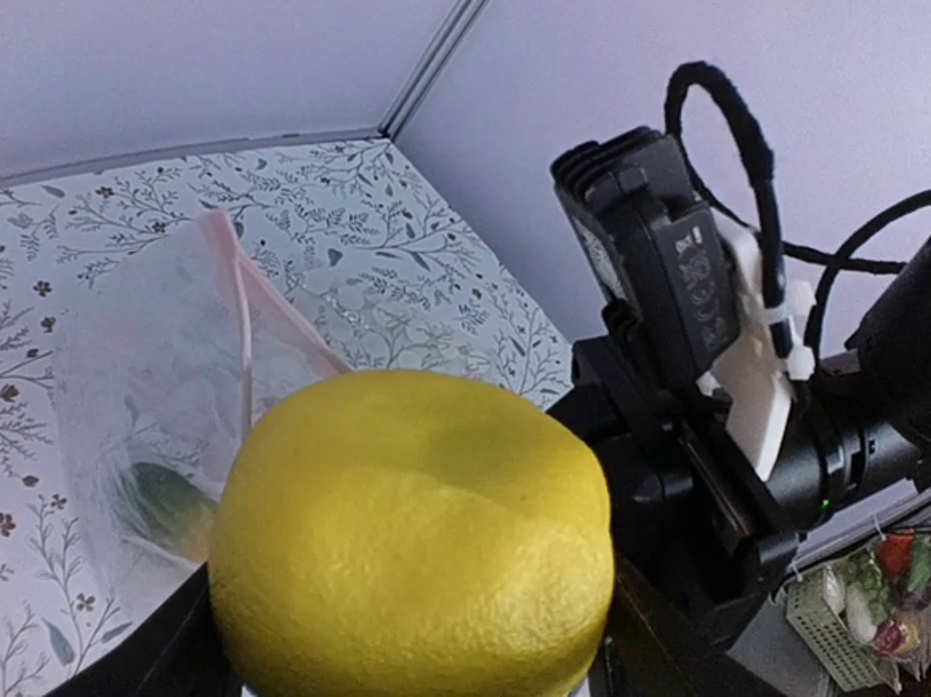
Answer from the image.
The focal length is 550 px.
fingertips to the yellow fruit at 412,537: 4 cm
